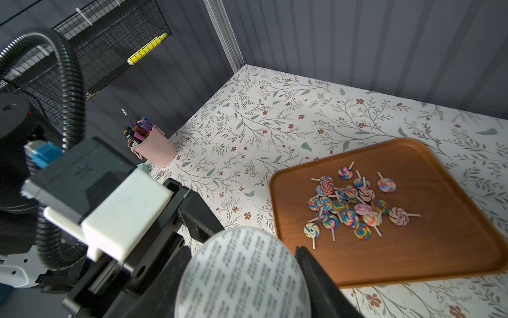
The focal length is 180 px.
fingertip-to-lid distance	30 mm
